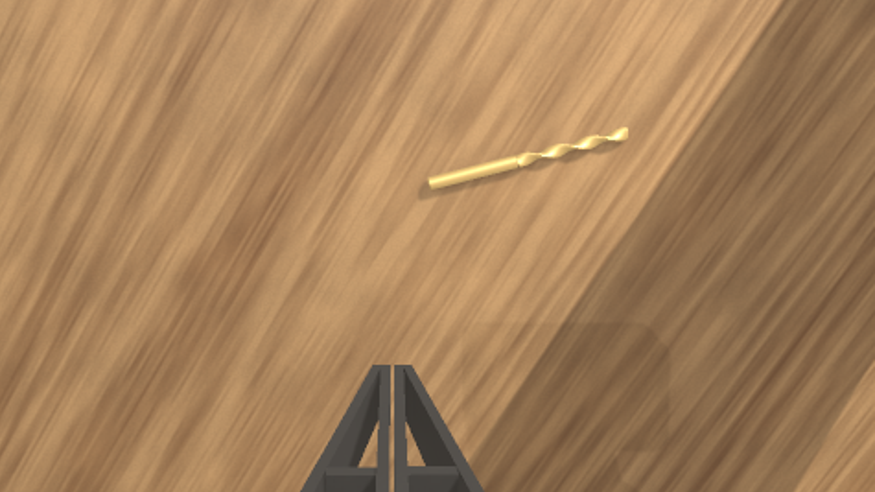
Input: How much left-right adjustment before the fingers are lined up with the drill bit (m)?
Output: right by 0.044
Input: my fingertips and the spot at pixel <721, 52>: how far apart (m)?
Output: 0.166
Input: Looking through the wrist camera, do I go up or down to face the drill bit head-on?
Output: up
Input: how much do we shift the wrist sideways to center the fingers on the spot at pixel <24, 376>
Answer in m.
Output: left by 0.134
Input: How far does the hand have to reach forward to get level with the drill bit (m)?
Output: 0.107
Input: How much does the wrist need to advance for the fingertips to be even with the spot at pixel <24, 376> (m)?
Output: 0.112
